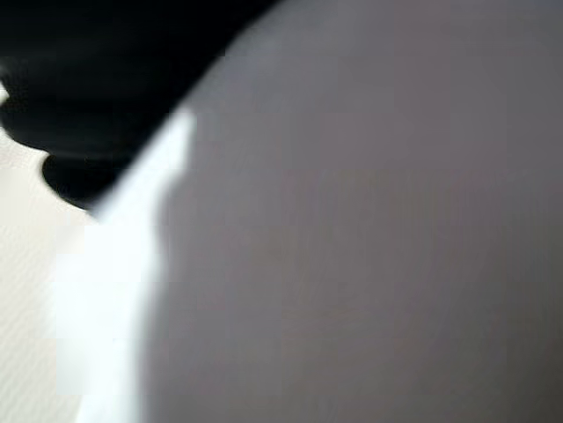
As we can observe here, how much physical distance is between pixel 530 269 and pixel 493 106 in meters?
0.036

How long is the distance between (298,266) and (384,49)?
5.4cm

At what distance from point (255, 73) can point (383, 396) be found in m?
0.071

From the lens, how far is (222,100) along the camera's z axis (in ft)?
0.213

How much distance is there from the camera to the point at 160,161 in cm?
6.4

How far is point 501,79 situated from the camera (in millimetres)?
63

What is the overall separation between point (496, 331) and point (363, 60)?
63mm

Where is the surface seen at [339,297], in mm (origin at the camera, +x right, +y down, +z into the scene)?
(14, 15, 56)

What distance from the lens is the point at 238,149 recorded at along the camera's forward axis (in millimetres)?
64

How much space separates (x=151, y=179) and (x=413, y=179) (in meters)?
0.058

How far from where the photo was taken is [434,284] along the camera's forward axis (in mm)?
55

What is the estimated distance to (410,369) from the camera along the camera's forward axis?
0.169ft

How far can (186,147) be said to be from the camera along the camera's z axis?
64mm

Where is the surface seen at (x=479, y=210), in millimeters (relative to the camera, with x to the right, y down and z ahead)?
(43, -2, 58)

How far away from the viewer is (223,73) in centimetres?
6.5

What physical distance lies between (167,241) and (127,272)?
11 millimetres

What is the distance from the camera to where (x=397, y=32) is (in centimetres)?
6.6

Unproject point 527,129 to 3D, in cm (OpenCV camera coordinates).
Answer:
(5.6, -2.0, 6.1)
